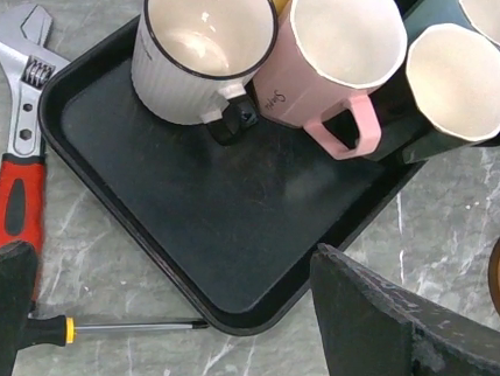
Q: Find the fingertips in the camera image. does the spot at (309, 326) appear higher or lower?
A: lower
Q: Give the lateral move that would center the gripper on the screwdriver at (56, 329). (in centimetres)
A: 8 cm to the left
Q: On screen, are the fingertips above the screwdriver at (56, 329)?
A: yes
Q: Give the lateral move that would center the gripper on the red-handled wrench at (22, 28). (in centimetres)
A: 12 cm to the left
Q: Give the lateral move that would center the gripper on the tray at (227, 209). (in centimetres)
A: 3 cm to the right
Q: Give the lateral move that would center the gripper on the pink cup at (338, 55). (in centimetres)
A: 10 cm to the right
